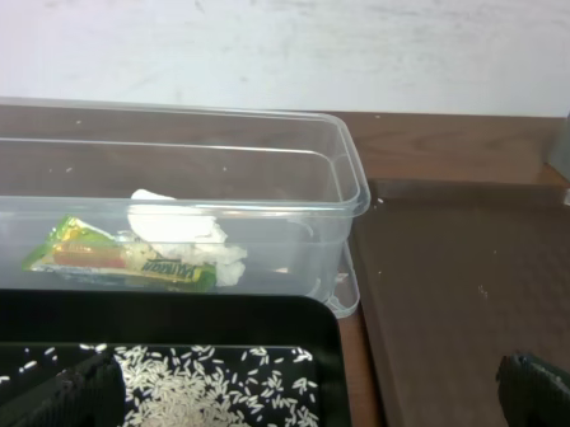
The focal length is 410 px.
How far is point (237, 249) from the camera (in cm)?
26.1
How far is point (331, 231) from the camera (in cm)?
25.5
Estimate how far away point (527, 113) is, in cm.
64.6
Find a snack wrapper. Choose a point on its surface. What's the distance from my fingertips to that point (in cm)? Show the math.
Where the fingertips would meet: pixel (305, 375), depth ~ 9.5 cm
Snack wrapper: pixel (98, 258), depth ~ 25.3 cm
Forward = object depth - fingertip depth = 25.3 - 9.5 = 15.8 cm
Right of the fingertips ~ -12.9 cm
Down from the fingertips ~ -1.6 cm
Total distance = sqrt(forward**2 + right**2 + down**2) = sqrt(15.8**2 + (-12.9)**2 + (-1.6)**2) = 20.5 cm
